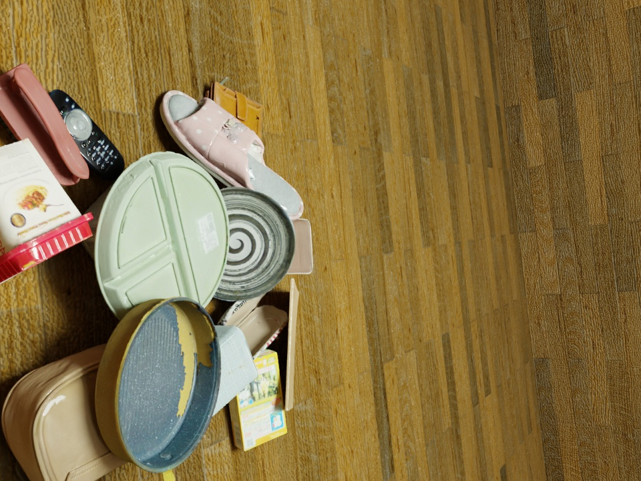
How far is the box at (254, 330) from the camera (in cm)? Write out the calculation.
Edge pixels: (286, 312), (250, 350)
Physical size: about 8.3 cm
Size in the image = sqrt((286 - 250)^2 + (350 - 312)^2) = 52 px
Focal length: about 610 px
Distance = focal length * physical size / size in the image = 610 * 8.3 / 52 = 97.4 cm
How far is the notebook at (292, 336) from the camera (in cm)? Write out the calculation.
Edge pixels: (294, 279), (288, 410)
Physical size: about 22.5 cm
Size in the image = sqrt((294 - 288)^2 + (410 - 279)^2) = 131 px
Distance = focal length * physical size / size in the image = 610 * 22.5 / 131 = 104.8 cm
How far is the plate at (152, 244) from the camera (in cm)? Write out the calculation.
Edge pixels: (158, 151), (158, 299)
Physical size: about 18.4 cm
Size in the image = 299 - 151 = 148 px
Distance = focal length * physical size / size in the image = 610 * 18.4 / 148 = 75.8 cm
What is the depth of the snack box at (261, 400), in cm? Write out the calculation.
Edge pixels: (256, 357), (267, 441)
Physical size: about 13.5 cm
Size in the image = sqrt((267 - 256)^2 + (441 - 357)^2) = 85 px
Distance = focal length * physical size / size in the image = 610 * 13.5 / 85 = 96.9 cm
